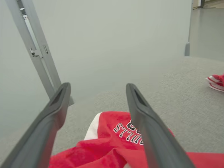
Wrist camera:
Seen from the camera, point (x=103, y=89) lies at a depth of 78.3 cm.
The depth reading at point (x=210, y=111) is 31.2 cm.
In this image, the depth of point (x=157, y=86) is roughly 41.5 cm.
